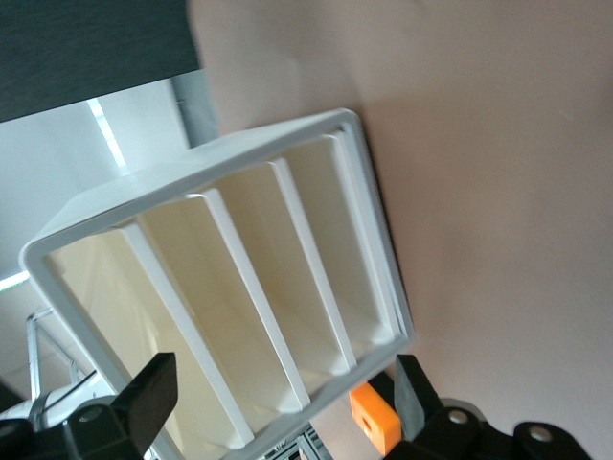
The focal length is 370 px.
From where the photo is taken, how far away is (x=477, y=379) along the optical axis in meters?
0.374

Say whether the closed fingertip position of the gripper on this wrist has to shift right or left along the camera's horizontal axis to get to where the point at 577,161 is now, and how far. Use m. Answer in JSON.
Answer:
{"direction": "right", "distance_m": 0.162}

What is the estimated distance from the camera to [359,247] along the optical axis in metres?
0.426

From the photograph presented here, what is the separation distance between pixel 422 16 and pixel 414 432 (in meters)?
0.256

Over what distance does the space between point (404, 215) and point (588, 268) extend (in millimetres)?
163

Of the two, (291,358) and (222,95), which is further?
(222,95)

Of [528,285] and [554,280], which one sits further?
[528,285]

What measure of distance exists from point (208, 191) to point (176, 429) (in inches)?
9.30

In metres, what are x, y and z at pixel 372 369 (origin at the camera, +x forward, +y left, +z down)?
(0.423, -0.071, 0.155)

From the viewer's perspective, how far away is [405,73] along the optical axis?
0.944ft

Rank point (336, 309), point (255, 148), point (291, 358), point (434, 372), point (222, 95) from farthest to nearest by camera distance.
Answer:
point (222, 95) → point (434, 372) → point (336, 309) → point (291, 358) → point (255, 148)

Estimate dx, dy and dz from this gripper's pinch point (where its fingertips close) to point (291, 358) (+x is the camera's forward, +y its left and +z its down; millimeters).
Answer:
(198, 7, 60)

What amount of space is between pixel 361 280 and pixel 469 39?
0.287 meters

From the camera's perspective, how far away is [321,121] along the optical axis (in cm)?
33.2

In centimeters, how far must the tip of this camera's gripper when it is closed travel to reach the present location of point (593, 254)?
19.7

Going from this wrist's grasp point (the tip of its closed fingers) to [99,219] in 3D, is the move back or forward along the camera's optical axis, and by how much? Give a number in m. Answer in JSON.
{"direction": "forward", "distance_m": 0.097}

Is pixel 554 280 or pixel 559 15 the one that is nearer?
pixel 559 15

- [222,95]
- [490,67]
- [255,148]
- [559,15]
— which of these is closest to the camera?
[559,15]

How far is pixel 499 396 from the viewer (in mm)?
353

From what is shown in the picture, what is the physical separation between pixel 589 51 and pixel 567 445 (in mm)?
184

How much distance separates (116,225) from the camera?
10.70 inches

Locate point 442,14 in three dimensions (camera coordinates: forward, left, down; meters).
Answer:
(0.241, -0.087, -0.143)

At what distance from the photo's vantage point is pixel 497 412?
36.7 centimetres

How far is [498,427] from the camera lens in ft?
1.233

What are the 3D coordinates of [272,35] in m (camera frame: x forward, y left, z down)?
(0.434, 0.044, -0.233)

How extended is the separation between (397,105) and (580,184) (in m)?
0.151

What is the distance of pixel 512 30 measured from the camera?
0.682ft
